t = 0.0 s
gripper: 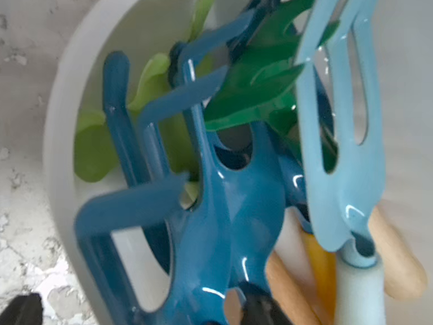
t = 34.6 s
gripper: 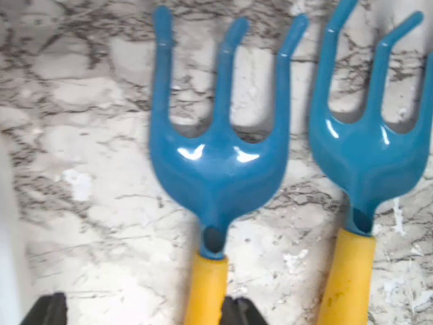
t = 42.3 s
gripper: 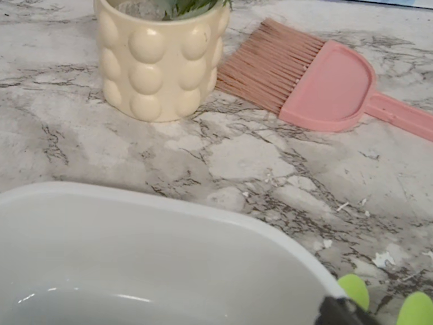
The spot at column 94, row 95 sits 11.3 inches from the camera.
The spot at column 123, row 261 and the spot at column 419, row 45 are 14.2 inches apart.
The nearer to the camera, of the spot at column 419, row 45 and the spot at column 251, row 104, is the spot at column 251, row 104.
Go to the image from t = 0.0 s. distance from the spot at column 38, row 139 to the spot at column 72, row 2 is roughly 2.0 inches
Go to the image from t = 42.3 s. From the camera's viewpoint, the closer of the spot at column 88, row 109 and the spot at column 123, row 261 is the spot at column 123, row 261.
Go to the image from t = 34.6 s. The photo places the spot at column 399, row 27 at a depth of 8.2 inches.
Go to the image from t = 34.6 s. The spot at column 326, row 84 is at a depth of 8.0 inches.
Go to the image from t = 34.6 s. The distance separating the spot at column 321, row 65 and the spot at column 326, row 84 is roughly 0.4 inches.
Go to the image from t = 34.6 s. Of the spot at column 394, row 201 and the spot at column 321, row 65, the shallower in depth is the spot at column 321, row 65.
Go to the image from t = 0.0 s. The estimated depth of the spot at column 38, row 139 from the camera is 5.3 inches.
